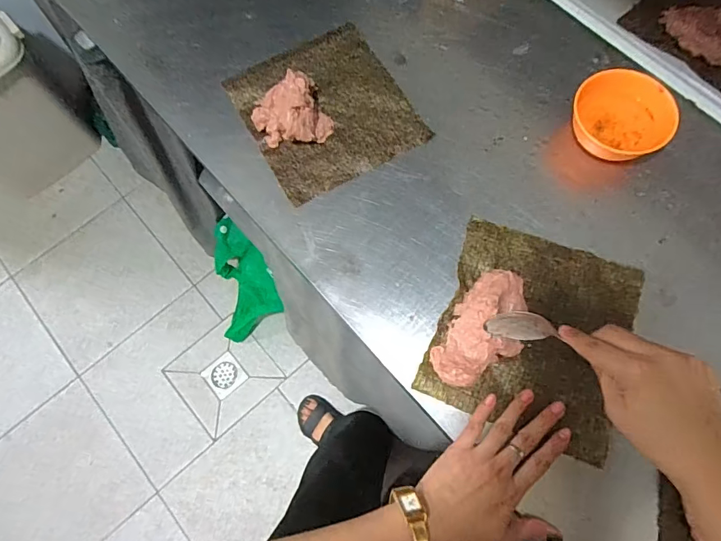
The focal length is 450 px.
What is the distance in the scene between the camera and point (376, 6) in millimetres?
591

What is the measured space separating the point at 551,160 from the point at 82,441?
1345 mm

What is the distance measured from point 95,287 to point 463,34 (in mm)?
1248

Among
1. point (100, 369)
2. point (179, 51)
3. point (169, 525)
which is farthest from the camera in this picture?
point (100, 369)

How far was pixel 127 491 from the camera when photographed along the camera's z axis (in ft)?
3.90

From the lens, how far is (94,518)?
3.832 ft

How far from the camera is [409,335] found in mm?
456

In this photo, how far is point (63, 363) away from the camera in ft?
4.14

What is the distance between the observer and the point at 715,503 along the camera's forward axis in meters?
0.28

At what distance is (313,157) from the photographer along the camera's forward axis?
0.52 metres

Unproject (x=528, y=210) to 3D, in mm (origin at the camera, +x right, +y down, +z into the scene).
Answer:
(187, -67, 502)

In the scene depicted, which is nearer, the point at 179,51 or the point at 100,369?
the point at 179,51

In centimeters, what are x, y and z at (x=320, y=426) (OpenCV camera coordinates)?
(-10.2, 39.8, 114.9)

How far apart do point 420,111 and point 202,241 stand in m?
0.79

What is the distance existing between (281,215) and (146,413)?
101.4 centimetres

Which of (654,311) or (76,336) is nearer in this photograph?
(654,311)

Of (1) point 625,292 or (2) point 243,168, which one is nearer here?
(1) point 625,292

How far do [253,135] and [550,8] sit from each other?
0.42 meters

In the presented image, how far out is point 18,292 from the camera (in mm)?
1349

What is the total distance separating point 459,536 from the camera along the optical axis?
367mm

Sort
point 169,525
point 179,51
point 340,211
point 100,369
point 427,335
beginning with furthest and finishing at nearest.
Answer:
point 100,369 > point 169,525 > point 179,51 > point 340,211 > point 427,335

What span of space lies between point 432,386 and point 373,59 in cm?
40.3

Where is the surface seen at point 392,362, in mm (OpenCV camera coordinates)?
(32, 92, 452)
